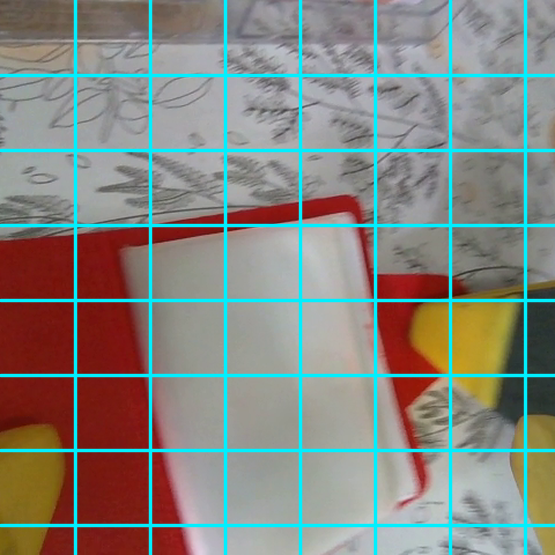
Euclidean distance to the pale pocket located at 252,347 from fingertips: 1.6 inches
